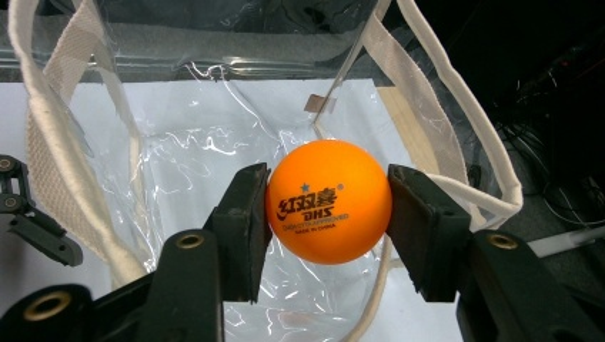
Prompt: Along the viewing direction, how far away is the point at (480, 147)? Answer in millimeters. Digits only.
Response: 192

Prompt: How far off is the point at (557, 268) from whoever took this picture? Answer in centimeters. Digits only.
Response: 127.5

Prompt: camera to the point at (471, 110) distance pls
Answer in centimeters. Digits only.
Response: 18.6

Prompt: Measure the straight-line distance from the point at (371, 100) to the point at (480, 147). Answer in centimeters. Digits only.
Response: 29.2

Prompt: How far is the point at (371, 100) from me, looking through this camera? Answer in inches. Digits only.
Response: 18.5

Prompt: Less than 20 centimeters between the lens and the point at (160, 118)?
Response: No.

